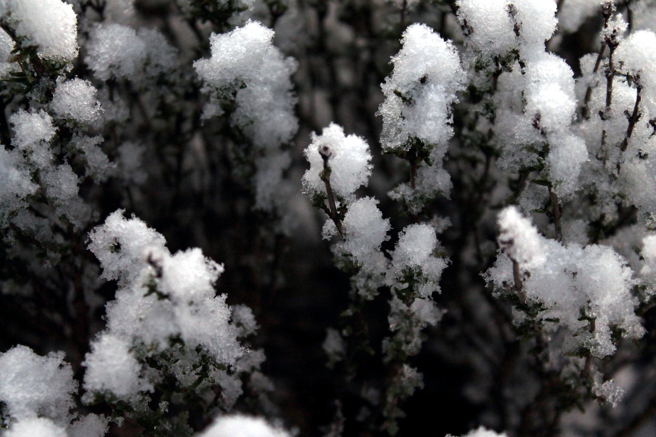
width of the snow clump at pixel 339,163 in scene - 0.7 inches
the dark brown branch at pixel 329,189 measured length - 0.9 inches
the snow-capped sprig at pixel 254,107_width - 1.2 inches
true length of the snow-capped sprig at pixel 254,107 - 2.6 inches
